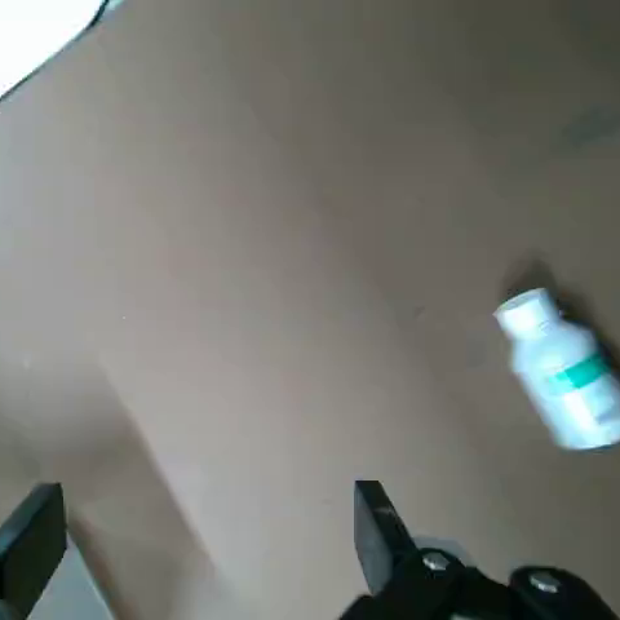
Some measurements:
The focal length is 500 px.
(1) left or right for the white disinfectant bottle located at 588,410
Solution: Right
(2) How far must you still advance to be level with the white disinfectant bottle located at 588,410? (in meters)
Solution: 0.148 meters
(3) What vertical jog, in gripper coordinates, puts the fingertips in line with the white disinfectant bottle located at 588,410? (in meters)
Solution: Down: 0.023 meters
